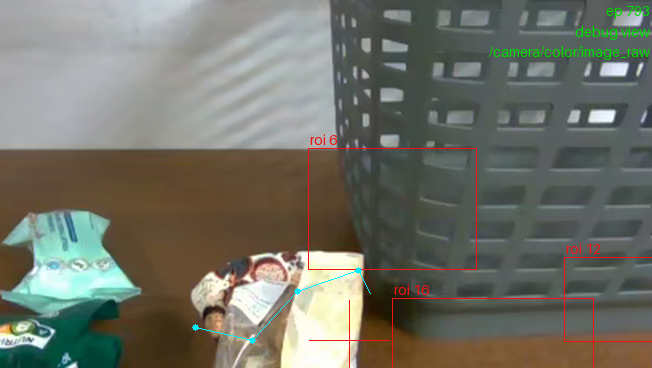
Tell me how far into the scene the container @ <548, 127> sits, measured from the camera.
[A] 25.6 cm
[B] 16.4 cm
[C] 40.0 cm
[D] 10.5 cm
[A]

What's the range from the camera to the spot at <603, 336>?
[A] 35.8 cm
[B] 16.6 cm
[A]

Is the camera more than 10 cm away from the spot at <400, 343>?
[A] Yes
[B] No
[A]

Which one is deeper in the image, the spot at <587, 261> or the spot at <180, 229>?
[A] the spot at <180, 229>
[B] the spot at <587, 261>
[A]

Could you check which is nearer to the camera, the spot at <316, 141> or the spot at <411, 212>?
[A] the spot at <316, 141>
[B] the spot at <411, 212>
[B]

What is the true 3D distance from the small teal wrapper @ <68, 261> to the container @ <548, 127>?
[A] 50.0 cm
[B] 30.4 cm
[B]

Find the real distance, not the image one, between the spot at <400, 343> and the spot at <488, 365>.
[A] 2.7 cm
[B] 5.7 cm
[B]

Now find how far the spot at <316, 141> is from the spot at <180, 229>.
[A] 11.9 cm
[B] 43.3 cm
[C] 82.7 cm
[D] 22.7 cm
[D]

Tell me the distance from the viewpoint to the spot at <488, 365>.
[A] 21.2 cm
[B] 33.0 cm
[B]

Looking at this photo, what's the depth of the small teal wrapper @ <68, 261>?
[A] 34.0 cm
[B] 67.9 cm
[A]

